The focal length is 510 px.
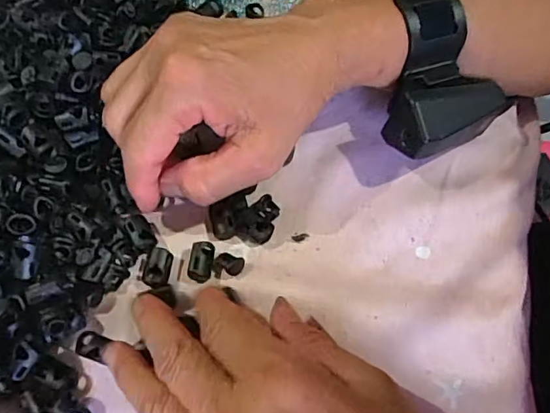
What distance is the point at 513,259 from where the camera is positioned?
28.4 centimetres

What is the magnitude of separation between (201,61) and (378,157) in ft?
0.434

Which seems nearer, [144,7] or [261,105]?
[261,105]

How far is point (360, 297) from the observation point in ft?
0.891

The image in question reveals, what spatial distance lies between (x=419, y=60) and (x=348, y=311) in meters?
0.143

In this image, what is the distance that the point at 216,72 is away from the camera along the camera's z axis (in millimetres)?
231

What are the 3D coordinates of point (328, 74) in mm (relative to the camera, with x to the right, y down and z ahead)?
(27, -65, 254)

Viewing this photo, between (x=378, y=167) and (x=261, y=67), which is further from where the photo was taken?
(x=378, y=167)

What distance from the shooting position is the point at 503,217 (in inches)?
11.58

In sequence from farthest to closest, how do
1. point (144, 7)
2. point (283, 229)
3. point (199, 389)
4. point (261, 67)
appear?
point (144, 7)
point (283, 229)
point (261, 67)
point (199, 389)

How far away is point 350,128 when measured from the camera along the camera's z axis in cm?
32.1

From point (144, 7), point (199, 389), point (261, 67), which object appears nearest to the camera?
point (199, 389)

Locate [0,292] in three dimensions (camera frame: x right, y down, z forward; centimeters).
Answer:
(-13.4, 4.2, 24.8)

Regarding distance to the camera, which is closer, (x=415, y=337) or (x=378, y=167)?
(x=415, y=337)

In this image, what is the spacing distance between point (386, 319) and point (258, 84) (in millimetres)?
135

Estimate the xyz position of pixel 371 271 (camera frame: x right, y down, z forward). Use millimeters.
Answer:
(53, 36, 281)

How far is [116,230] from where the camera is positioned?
0.278m

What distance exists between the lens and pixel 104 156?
0.973 feet

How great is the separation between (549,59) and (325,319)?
8.07 inches

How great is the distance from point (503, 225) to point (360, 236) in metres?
0.082

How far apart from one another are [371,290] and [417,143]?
82 mm

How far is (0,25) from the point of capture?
0.310 meters

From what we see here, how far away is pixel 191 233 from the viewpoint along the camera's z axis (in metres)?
0.289
